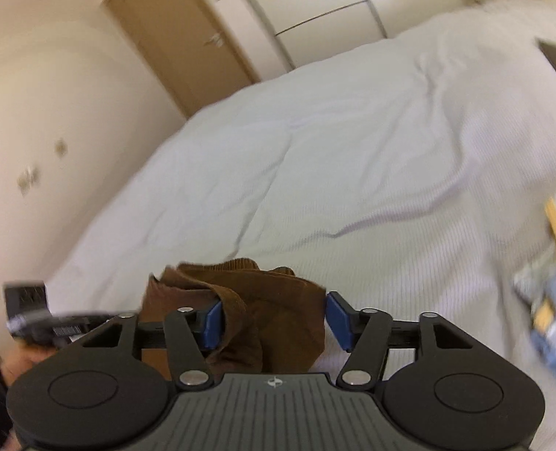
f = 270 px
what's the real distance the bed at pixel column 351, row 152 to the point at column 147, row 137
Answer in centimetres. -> 237.3
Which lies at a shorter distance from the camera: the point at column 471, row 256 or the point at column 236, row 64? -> point at column 471, row 256
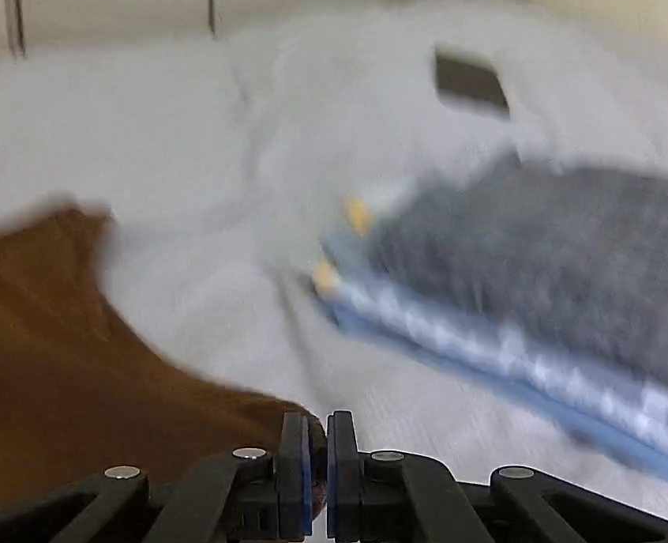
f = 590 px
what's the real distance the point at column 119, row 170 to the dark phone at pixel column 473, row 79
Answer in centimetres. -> 39.5
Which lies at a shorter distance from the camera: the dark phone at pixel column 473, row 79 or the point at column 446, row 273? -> point at column 446, row 273
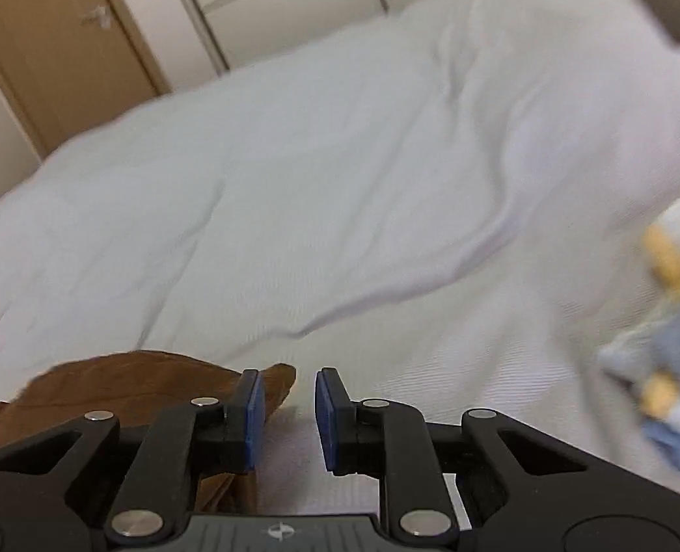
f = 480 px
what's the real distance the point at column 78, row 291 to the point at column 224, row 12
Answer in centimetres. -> 189.9
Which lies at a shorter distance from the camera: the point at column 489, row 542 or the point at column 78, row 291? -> point at column 489, row 542
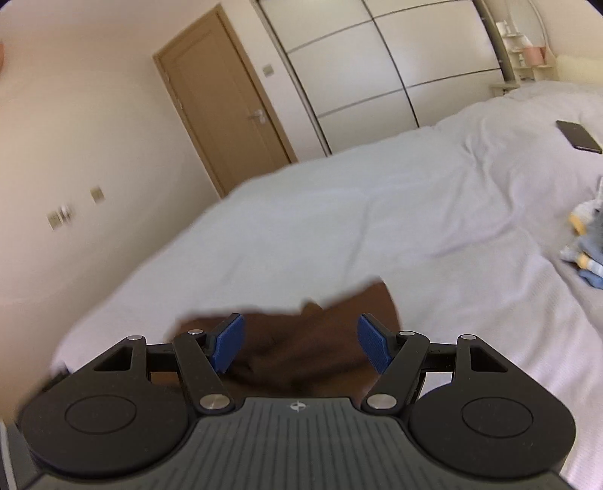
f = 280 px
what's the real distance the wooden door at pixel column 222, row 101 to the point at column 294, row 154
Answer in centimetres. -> 86.8
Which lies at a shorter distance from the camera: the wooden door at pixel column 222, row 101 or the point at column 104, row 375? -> point at column 104, row 375
